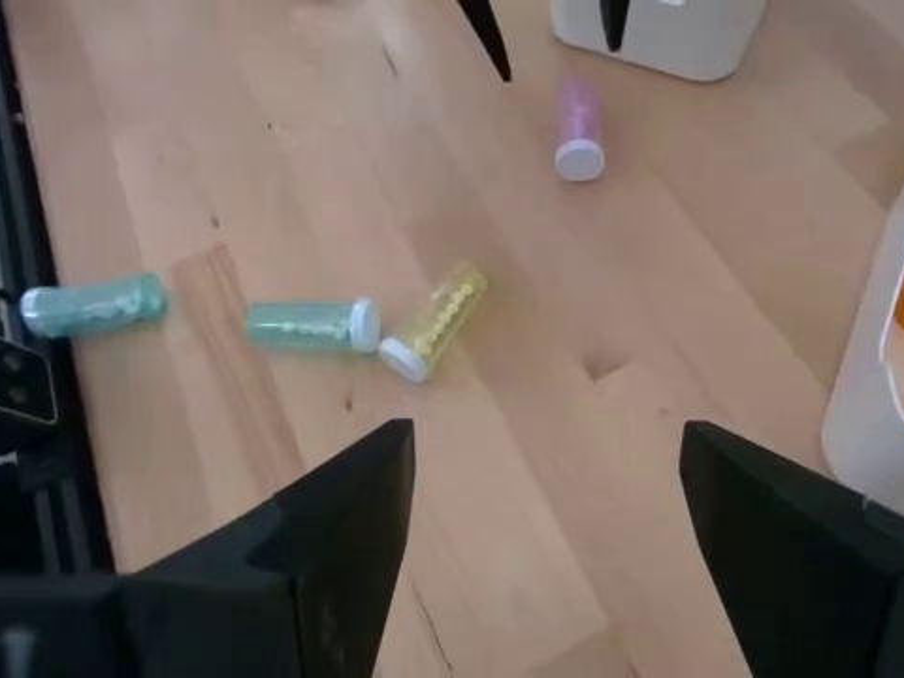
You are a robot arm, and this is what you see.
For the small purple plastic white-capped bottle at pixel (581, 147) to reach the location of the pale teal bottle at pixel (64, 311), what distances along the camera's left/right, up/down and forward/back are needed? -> left 27 centimeters, down 9 centimeters, back 2 centimeters
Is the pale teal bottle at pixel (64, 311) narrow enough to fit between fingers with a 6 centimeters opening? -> yes
